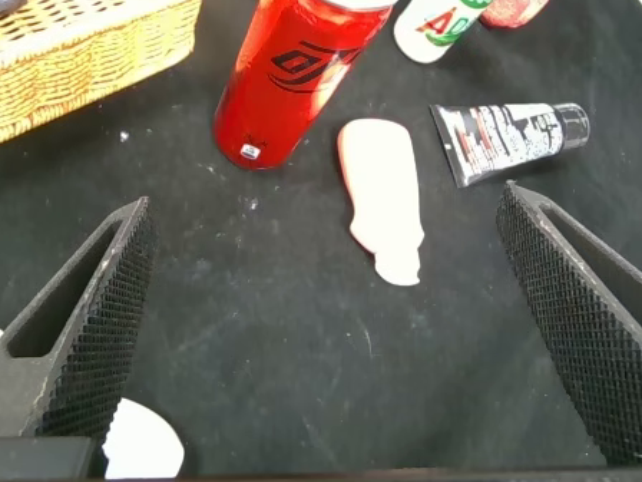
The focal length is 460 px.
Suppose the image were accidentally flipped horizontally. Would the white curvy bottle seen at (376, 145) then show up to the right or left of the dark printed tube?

Right

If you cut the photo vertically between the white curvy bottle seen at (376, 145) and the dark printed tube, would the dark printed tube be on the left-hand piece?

No

